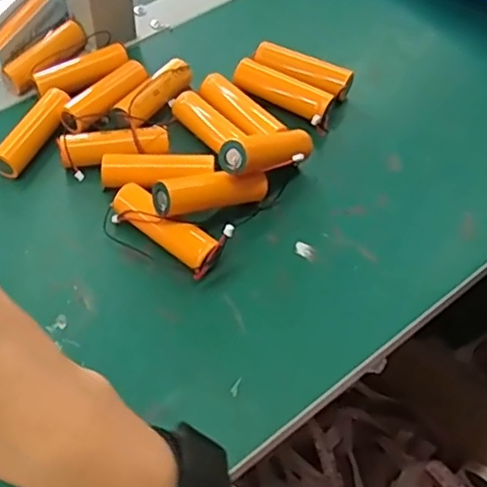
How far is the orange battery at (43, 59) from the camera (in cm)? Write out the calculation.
Opposite edges: (7, 87), (82, 28)
Physical span ≈ 7.3 cm
Span in pixels = sqrt((82 - 7)^2 + (87 - 28)^2) = 95 px
Focal length ≈ 620 px
Depth = focal length * physical span / span in pixels = 620 * 7.3 / 95 = 47.6 cm
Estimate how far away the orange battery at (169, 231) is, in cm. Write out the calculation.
Opposite edges: (116, 193), (210, 258)
Physical span ≈ 6.9 cm
Span in pixels = sqrt((210 - 116)^2 + (258 - 193)^2) = 114 px
Depth = focal length * physical span / span in pixels = 620 * 6.9 / 114 = 37.5 cm
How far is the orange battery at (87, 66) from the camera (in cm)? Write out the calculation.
Opposite edges: (36, 90), (128, 56)
Physical span ≈ 7.3 cm
Span in pixels = sqrt((128 - 36)^2 + (90 - 56)^2) = 98 px
Depth = focal length * physical span / span in pixels = 620 * 7.3 / 98 = 46.2 cm
